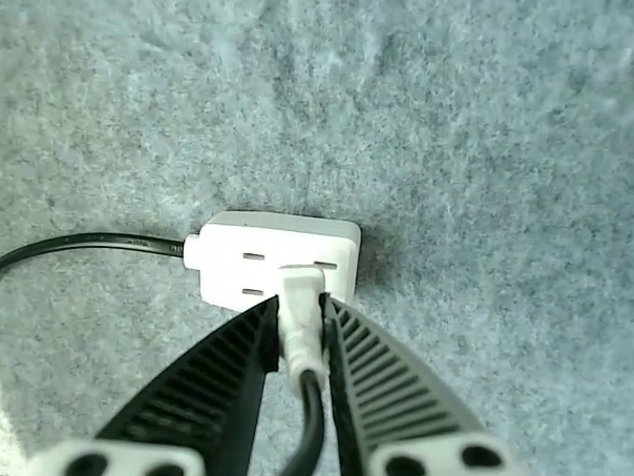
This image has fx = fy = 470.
The spot at pixel (8, 306) or the white outlet block at (239, 245), farther from camera?
[a] the white outlet block at (239, 245) [b] the spot at pixel (8, 306)
Answer:
[b]
The spot at pixel (70, 78) or the white two-prong plug at (300, 328), farther from camera?
[a] the spot at pixel (70, 78) [b] the white two-prong plug at (300, 328)
Answer:
[a]
The spot at pixel (212, 346) or the spot at pixel (442, 132), farther from camera?
[a] the spot at pixel (212, 346) [b] the spot at pixel (442, 132)
Answer:
[b]
Find the distance between the spot at pixel (482, 177) and the camera.
[a] 6.4 centimetres [b] 31.0 centimetres [c] 14.1 centimetres
Answer:
[c]
